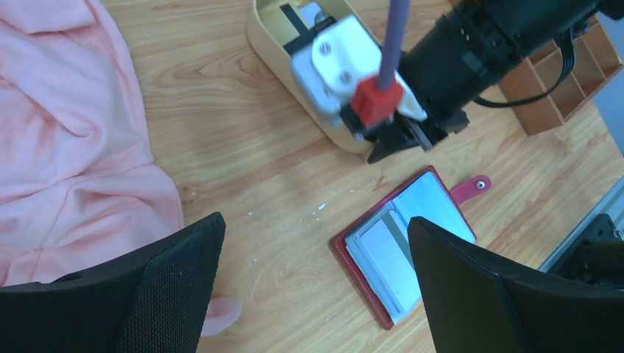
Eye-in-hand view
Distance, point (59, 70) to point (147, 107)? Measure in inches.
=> 2.5
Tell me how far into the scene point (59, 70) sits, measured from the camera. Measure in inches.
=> 8.5
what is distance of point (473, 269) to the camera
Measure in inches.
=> 3.4
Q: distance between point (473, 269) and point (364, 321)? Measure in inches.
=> 9.6
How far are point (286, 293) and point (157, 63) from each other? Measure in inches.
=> 9.2
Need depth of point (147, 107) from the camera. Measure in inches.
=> 10.5
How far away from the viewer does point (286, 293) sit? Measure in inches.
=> 11.0
